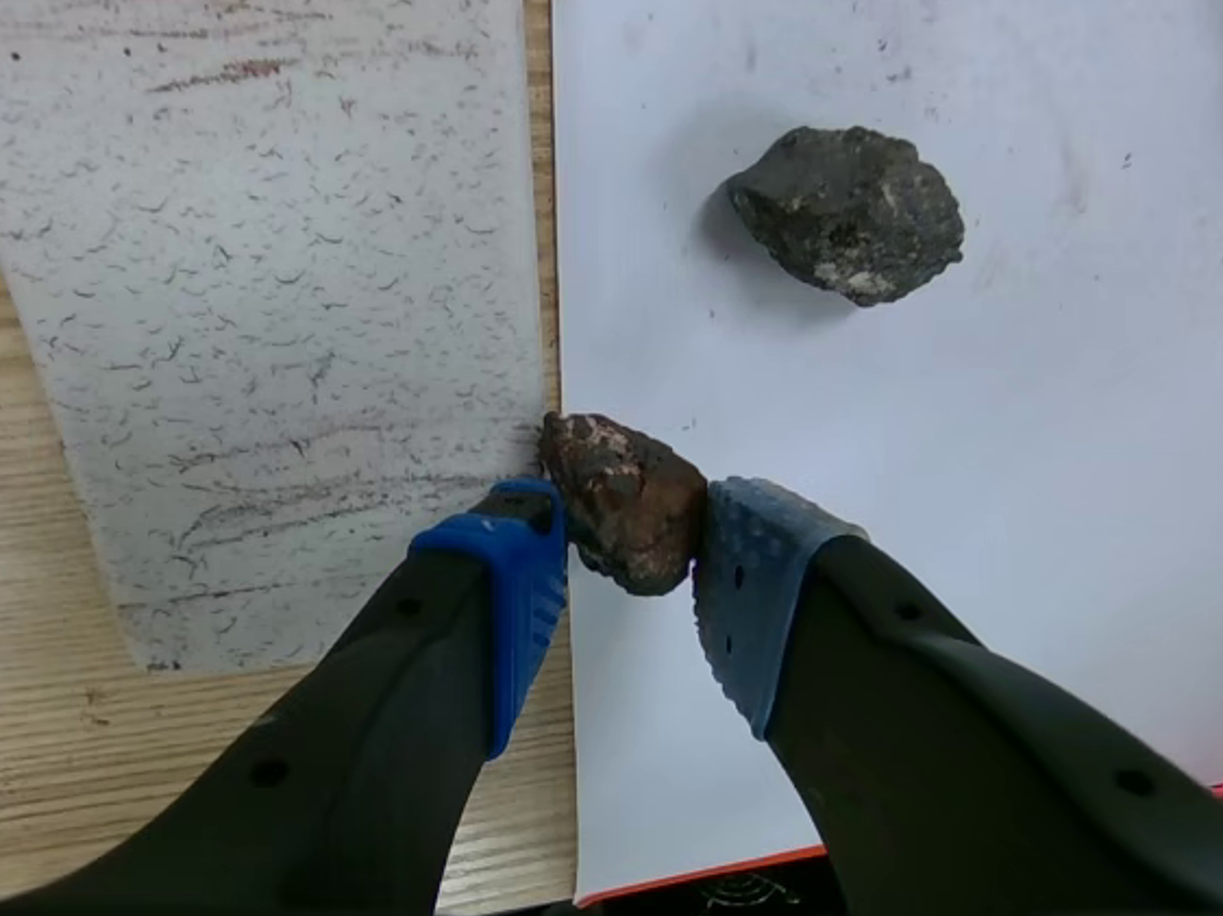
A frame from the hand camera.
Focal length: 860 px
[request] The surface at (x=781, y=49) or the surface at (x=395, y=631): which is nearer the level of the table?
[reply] The one that's lower is the surface at (x=781, y=49).
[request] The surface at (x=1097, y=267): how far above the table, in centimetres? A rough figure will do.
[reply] Relative to the table, the height of the surface at (x=1097, y=267) is 0 cm.
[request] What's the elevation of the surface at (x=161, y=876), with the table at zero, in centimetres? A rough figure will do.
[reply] Relative to the table, the height of the surface at (x=161, y=876) is 7 cm.
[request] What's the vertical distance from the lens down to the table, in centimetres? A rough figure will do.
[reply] The lens's height over the table is 12 cm.
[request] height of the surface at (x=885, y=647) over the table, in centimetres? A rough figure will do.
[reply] Relative to the table, the height of the surface at (x=885, y=647) is 5 cm.
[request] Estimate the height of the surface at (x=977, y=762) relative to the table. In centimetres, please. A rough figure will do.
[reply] Measured up from the table, the surface at (x=977, y=762) is at 7 cm.
